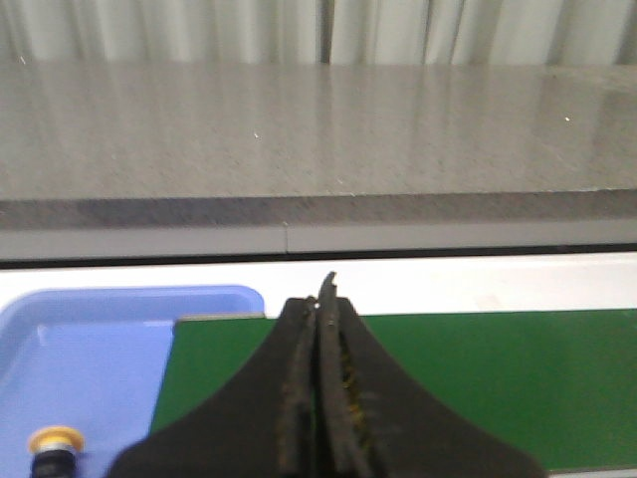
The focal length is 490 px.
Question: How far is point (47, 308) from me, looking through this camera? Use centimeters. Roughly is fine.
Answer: 50 cm

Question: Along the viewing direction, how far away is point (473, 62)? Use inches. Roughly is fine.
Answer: 45 in

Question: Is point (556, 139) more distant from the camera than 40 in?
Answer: no

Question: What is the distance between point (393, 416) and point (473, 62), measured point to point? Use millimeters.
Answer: 1200 mm

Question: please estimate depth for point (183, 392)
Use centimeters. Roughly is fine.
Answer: 36 cm

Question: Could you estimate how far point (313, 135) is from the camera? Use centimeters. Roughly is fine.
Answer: 74 cm

